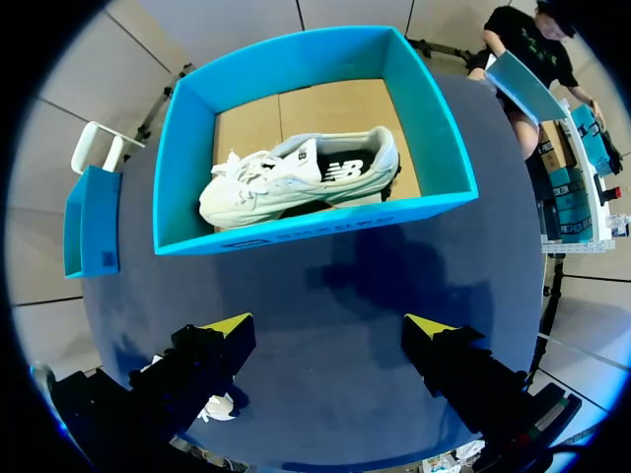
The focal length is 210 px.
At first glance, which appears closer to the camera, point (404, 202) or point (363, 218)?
point (404, 202)

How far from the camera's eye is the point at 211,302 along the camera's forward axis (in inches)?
12.89

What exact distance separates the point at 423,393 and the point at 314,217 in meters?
0.388

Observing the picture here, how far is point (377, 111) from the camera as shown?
0.311 m

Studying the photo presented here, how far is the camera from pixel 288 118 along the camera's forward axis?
1.057ft

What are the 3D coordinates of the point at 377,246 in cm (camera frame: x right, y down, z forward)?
(7.3, 0.7, 30.9)

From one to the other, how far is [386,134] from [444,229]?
19.4 cm

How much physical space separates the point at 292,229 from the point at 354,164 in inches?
5.46

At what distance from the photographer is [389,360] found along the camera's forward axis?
0.986ft

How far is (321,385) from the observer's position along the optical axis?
1.009 ft

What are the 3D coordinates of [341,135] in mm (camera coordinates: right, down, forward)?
(15, -129, 227)

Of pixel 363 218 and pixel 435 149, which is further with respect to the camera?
pixel 435 149

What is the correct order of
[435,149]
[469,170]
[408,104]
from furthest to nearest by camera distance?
[408,104] > [435,149] > [469,170]

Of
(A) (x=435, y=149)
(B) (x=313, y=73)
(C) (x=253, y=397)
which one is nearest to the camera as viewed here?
(A) (x=435, y=149)

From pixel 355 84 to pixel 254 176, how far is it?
11.01 inches

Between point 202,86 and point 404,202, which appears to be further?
point 202,86

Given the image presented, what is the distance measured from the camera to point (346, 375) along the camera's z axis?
0.305 meters

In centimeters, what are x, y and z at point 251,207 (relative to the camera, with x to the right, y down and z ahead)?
(-9.6, -4.3, 24.2)

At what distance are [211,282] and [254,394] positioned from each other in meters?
0.244

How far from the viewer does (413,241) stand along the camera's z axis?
0.304 metres

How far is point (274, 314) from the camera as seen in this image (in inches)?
12.50

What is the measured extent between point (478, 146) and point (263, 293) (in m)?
0.485

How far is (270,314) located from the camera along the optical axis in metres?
0.318
